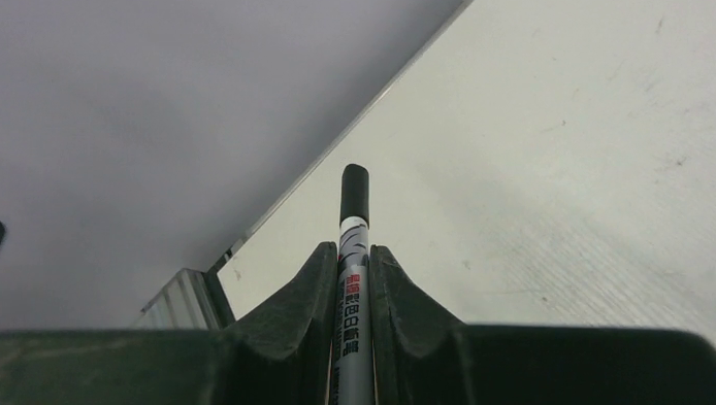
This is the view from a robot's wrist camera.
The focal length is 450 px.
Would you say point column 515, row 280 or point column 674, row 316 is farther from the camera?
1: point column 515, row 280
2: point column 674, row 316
1: point column 515, row 280

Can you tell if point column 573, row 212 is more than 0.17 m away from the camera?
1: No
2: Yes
2: Yes

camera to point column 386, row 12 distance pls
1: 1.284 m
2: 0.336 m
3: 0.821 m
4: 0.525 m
4: 0.525 m

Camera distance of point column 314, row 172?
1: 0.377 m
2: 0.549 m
2: 0.549 m

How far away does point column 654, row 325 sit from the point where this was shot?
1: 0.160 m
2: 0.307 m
2: 0.307 m

